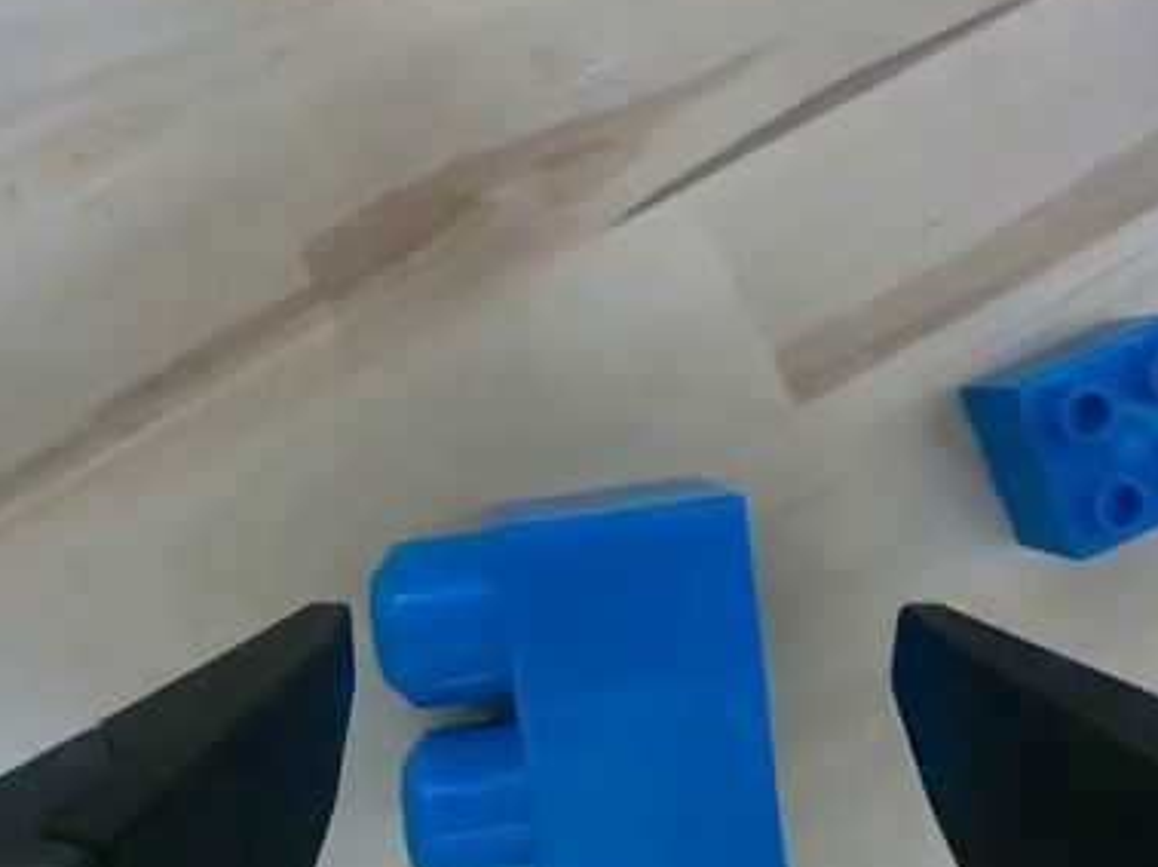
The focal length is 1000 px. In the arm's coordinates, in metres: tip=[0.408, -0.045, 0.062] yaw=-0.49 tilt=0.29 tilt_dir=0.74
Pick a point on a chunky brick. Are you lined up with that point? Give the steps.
Chunky brick: at (589, 703)
Spot straight below the gripper: (583, 581)
Error right in the picture ≈ 0.001 m
Error up in the picture ≈ -0.019 m
Picture right, in the arm's axes = (cos(yaw), sin(yaw)) = (cos(-0.49), sin(-0.49)) = (0.882, -0.471)
Picture up, in the arm's axes = (-sin(yaw), cos(yaw)) = (0.471, 0.882)
Move = error right × picture right + error up × picture up = 0.001 × (0.882, -0.471) + (-0.019) × (0.471, 0.882) = (-0.008, -0.017) m
Goal = tip + move = (0.408, -0.045) + (-0.008, -0.017) = (0.400, -0.062) m
Distance to move = √((-0.008)² + (-0.017)²) = 0.019 m
Lined up (within 0.02 m)? 0.019 < 0.02, so yes
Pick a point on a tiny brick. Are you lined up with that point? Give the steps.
Tiny brick: at (1104, 439)
Spot straight below the gripper: (583, 581)
Error right in the picture ≈ 0.085 m
Error up in the picture ≈ 0.021 m
Picture right, in the arm's axes = (cos(yaw), sin(yaw)) = (cos(-0.49), sin(-0.49)) = (0.882, -0.471)
Picture up, in the arm's axes = (-sin(yaw), cos(yaw)) = (0.471, 0.882)
Move = error right × picture right + error up × picture up = 0.085 × (0.882, -0.471) + 0.021 × (0.471, 0.882) = (0.085, -0.022) m
Goal = tip + move = (0.408, -0.045) + (0.085, -0.022) = (0.493, -0.067) m
Distance to move = √(0.085² + (-0.022)²) = 0.088 m
Lined up (within 0.02 m)? 0.088 ≥ 0.02, so no
